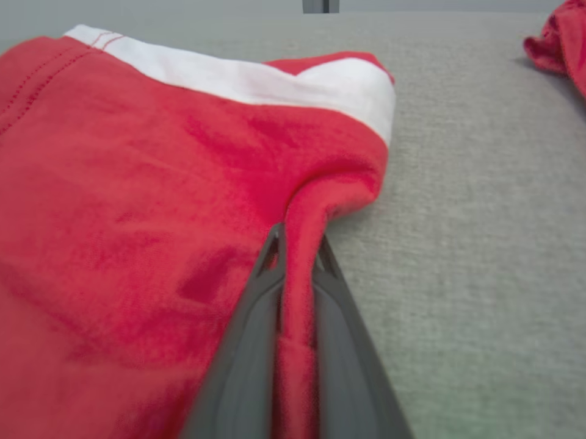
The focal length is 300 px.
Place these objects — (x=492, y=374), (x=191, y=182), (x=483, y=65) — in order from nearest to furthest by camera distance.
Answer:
(x=492, y=374) < (x=191, y=182) < (x=483, y=65)

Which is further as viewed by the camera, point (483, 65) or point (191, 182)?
point (483, 65)

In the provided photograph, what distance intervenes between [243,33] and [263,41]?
0.088 feet

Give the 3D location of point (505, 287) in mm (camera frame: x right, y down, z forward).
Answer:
(68, 22, 93)

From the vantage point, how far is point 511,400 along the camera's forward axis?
7.7 cm

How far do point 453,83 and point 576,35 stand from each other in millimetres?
62

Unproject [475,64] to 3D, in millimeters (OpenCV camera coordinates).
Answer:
(107, -91, 170)

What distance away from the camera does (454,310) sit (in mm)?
91

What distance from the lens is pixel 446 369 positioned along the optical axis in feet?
0.271

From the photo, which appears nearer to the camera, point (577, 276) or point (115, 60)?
point (577, 276)

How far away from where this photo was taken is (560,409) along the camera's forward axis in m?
0.075

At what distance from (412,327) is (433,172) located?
0.065m

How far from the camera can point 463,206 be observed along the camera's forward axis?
11.1cm

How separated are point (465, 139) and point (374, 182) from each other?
0.195ft

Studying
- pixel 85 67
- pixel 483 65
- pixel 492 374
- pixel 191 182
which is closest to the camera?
pixel 492 374

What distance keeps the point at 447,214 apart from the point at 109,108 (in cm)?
15.2

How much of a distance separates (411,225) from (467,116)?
0.243 feet

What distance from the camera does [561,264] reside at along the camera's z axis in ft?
0.313

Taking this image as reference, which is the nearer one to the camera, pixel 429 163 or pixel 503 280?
pixel 503 280

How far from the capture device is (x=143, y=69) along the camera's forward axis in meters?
0.153

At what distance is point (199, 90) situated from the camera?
14.1cm

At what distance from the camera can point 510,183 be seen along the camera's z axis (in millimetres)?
115

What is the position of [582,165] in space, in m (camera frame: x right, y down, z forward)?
(0.120, -0.022, 0.118)
